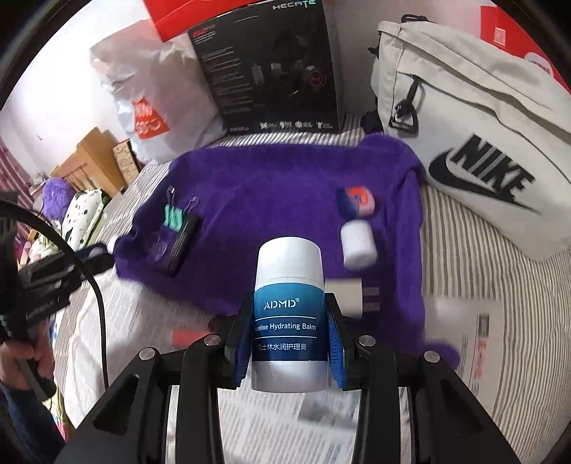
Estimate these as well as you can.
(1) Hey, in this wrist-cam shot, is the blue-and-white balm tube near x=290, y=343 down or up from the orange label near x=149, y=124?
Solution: down
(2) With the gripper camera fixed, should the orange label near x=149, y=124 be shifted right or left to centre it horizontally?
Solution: right
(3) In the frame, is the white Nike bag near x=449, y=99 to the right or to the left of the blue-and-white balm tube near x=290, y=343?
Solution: right
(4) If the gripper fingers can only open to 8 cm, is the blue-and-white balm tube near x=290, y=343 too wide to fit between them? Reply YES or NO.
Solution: NO
